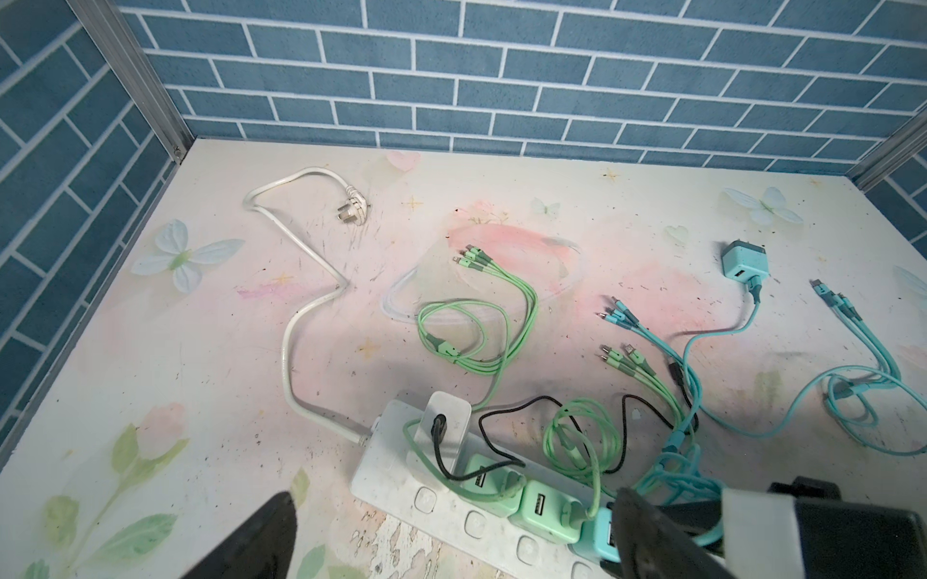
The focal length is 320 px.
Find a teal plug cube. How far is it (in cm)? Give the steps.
Location: (745, 262)
Opposite edges: (741, 241), (747, 282)
Size in the image = √((747 − 741)² + (282 − 241)²) = 41 px
Real size ≈ 5.3 cm
Distance from the camera = focal length × real size ÷ size in the image = 320 × 5.3 ÷ 41 = 41.4 cm
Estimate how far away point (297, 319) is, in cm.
35.8
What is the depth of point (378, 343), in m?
0.353
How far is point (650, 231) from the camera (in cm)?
47.4
